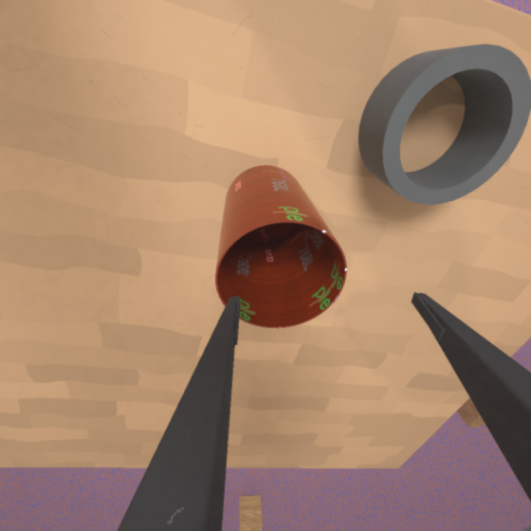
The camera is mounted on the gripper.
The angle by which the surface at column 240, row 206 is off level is 89°.
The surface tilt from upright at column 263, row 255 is 1°.
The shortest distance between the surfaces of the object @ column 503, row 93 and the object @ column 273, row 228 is 5.6cm.
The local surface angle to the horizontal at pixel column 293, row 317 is 90°.
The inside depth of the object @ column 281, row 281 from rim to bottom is 11.3cm.
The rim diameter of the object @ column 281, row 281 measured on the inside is 7.4cm.
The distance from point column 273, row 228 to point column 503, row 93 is 19.0cm.
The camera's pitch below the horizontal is 56°.
